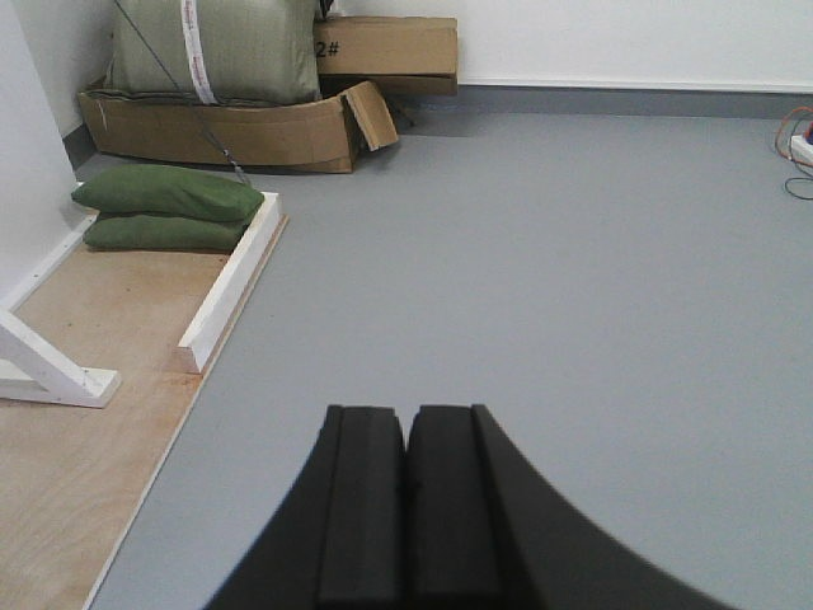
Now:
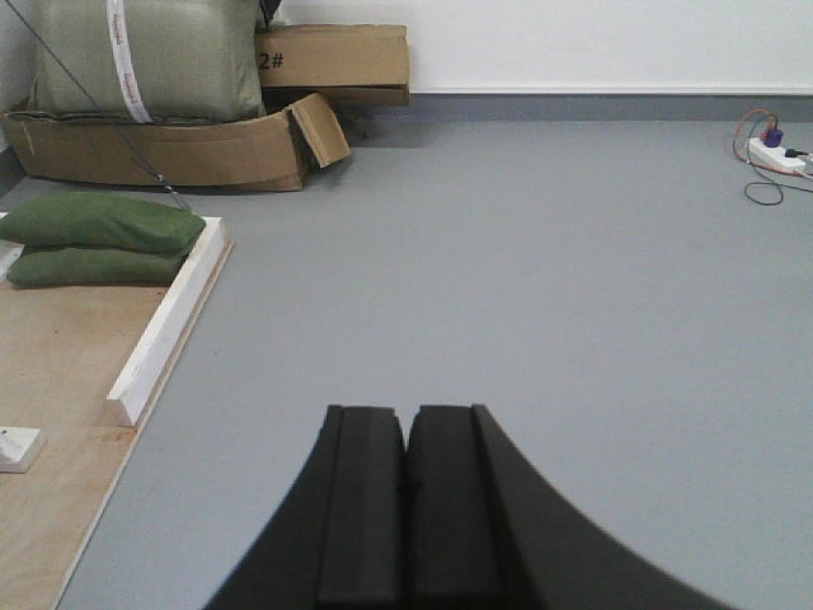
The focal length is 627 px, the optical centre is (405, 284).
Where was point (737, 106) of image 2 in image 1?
[781, 103]
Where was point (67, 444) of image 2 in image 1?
[141, 385]
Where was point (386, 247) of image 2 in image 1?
[432, 226]
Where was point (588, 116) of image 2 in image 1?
[631, 110]
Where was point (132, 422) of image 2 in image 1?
[199, 369]
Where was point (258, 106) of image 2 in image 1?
[315, 91]
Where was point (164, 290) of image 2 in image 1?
[226, 257]
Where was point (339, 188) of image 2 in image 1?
[387, 172]
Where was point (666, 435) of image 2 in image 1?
[696, 403]
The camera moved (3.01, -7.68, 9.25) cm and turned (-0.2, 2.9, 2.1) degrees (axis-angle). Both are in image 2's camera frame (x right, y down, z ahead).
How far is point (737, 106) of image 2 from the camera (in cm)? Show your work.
Same point in image 1: (781, 103)
Lens distortion: small
Without the rotation = (781, 103) rotated by (0.2, -2.9, -2.1) degrees = (733, 93)
Disparity in y = 93 - 106 = -13 px
Pixels from centre = 93 - 284 = -191 px
Depth = (focal length × move down - pixels from centre × move ahead) / disparity = (627 × (-7.68) - (-191) × 9.25) / (-13) = (-4815.36 - (-1766.75)) / (-13) = -3048.61 / (-13) = 234.5 cm
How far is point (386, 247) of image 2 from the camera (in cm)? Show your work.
Same point in image 1: (432, 226)
Lens distortion: small
Without the rotation = (432, 226) rotated by (0.2, -2.9, -2.1) degrees = (398, 223)
Disparity in y = 223 - 247 = -24 px
Pixels from centre = 223 - 284 = -61 px
Depth = (focal length × move down - pixels from centre × move ahead) / disparity = (627 × (-7.68) - (-61) × 9.25) / (-24) = (-4815.36 - (-564.25)) / (-24) = -4251.11 / (-24) = 177.1 cm
